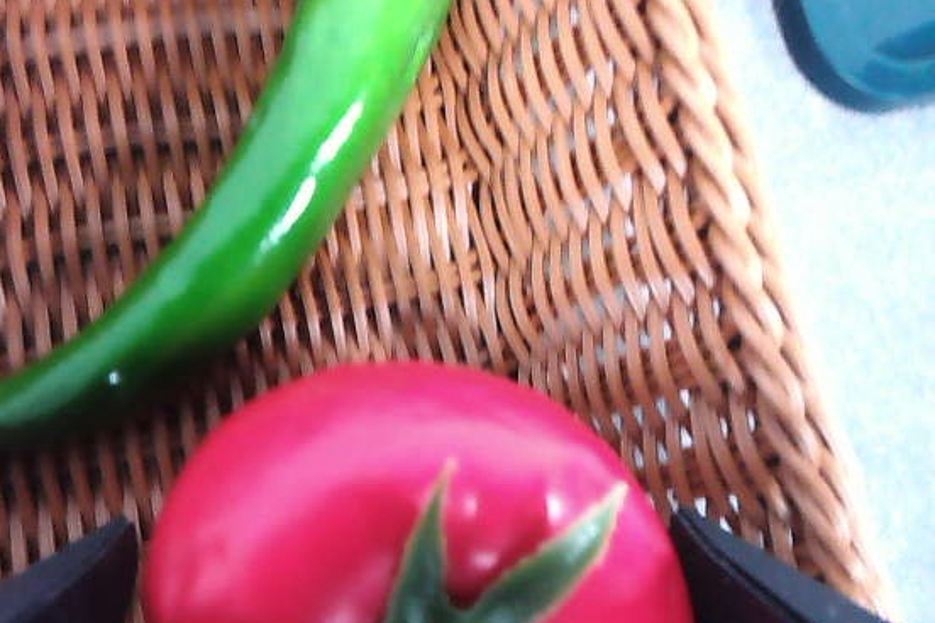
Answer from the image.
Q1. Which way should the tomato at 288,517 be pushed to move it toward the nearest side edge of the photo, left or right? Format: JSON
A1. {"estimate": "left"}

Q2. If you slide a card upward over the picture from the bottom, which of the green pepper at 371,9 or the tomato at 288,517 disappears later? Format: JSON
A2. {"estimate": "the green pepper"}

Q3. To touch the tomato at 288,517, would the camera have to travel farther than the green pepper at 371,9 is from it? Format: JSON
A3. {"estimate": "no"}

Q4. To centre the tomato at 288,517 in the photo, should the camera be panned right or left? Format: JSON
A4. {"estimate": "left"}

